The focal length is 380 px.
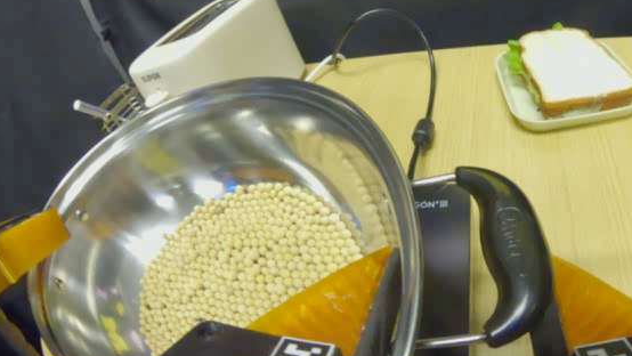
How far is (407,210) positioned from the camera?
0.130 meters

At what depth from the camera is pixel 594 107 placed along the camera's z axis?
263mm

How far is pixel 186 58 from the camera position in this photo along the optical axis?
33.9cm

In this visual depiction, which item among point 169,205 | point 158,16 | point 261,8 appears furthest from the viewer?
point 158,16

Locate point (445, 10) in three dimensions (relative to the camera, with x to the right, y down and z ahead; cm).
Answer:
(19.2, -30.1, 50.0)

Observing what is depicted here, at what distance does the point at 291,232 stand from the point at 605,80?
0.323 m

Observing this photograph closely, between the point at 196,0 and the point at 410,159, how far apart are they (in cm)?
53.7

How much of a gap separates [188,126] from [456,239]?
0.209m

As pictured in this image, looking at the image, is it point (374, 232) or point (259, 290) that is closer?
point (374, 232)

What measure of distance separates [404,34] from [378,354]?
0.575 metres

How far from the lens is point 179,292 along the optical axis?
23.0 cm

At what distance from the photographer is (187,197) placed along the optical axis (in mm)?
285

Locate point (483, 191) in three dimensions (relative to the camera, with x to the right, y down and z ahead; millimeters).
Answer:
(60, 7, 124)

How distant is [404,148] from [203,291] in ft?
0.791

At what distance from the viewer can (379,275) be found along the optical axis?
130 millimetres

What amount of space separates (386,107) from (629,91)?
0.268 m

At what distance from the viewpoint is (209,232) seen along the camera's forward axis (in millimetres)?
262

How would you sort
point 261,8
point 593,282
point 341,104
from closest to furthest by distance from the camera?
1. point 593,282
2. point 341,104
3. point 261,8

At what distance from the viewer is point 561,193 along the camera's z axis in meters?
0.246

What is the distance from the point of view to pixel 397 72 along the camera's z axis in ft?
1.502

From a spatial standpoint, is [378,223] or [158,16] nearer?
[378,223]

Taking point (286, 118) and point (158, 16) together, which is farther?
point (158, 16)

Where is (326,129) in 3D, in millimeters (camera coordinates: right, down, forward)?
(6, -30, 206)
